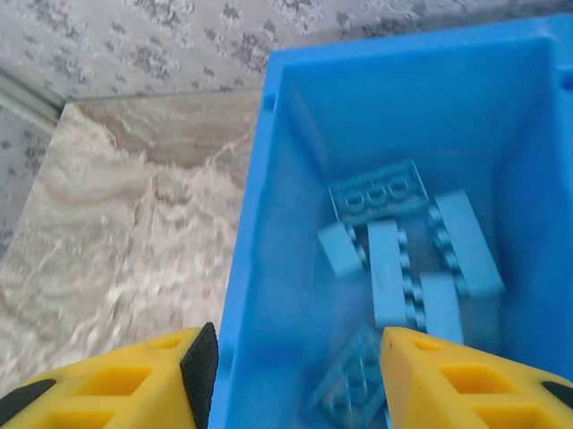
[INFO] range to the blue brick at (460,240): 215 mm
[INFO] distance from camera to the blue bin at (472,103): 204 mm
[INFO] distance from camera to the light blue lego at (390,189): 249 mm
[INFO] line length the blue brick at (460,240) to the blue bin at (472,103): 82 mm
